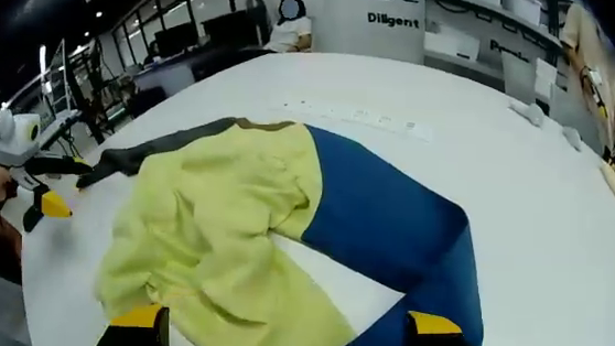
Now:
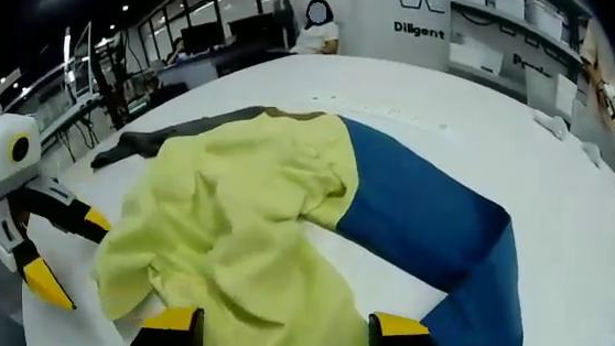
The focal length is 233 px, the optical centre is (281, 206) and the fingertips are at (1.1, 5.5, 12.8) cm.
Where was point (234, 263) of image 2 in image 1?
[218, 276]
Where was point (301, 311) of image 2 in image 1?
[280, 312]
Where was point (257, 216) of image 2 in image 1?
[232, 233]
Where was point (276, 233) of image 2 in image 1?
[250, 247]
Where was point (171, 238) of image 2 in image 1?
[162, 256]
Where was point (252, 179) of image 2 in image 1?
[226, 196]
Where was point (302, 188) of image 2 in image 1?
[268, 205]
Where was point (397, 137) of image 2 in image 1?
[363, 142]
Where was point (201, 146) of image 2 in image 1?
[177, 163]
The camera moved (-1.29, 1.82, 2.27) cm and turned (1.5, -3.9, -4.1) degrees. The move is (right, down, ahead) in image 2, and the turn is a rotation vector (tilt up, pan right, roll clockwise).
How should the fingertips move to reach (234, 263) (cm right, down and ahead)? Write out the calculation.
Same point in image 1: (218, 276)
Lens distortion: too large to triangulate
Depth ≈ 13.8 cm
Right of the camera ≈ -2.9 cm
Down from the camera ≈ 3.5 cm
From the fingertips = (right, down, depth) - fingertips = (-2.9, 3.5, 13.8) - (1.1, 5.5, 12.8) = (-4.0, -2.0, 1.0) cm
Between the fingers? no
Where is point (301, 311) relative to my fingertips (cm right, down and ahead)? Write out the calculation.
Same point in image 1: (280, 312)
Lens distortion: too large to triangulate
Depth ≈ 12.9 cm
Right of the camera ≈ 1.2 cm
Down from the camera ≈ 6.2 cm
From the fingertips = (right, down, depth) - fingertips = (1.2, 6.2, 12.9) - (1.1, 5.5, 12.8) = (0.1, 0.7, 0.1) cm
Between the fingers? yes
